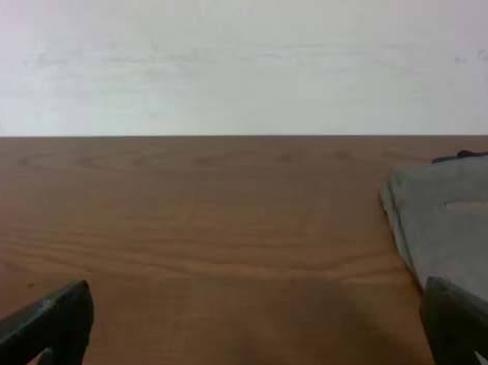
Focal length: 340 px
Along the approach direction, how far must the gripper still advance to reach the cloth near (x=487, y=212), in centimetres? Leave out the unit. 21.0
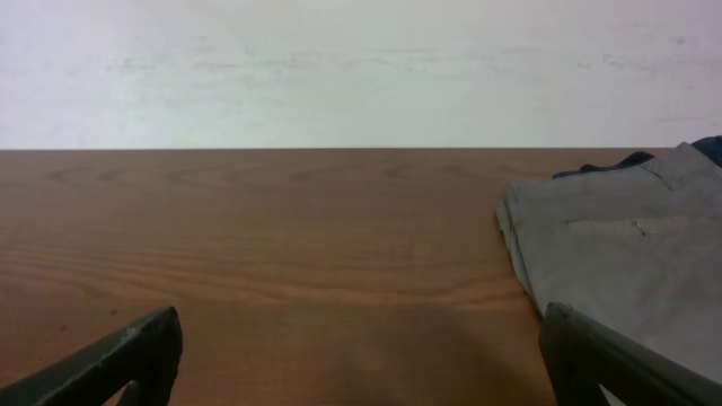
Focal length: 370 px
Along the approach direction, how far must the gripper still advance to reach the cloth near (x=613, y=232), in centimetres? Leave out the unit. 21.1
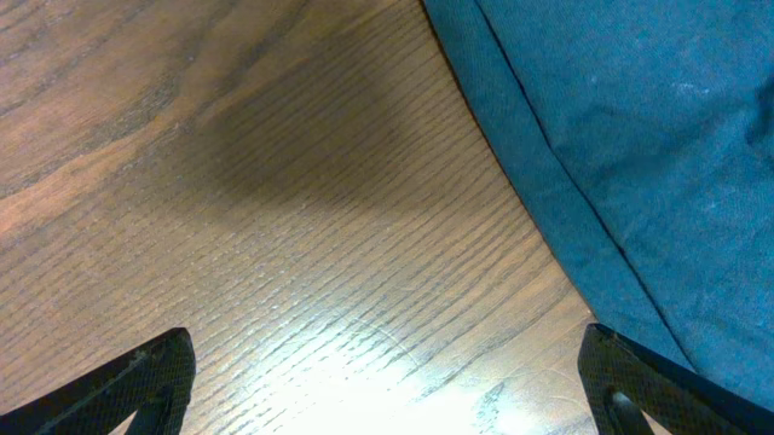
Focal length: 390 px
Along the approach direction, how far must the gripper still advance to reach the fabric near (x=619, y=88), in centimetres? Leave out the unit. 11.8
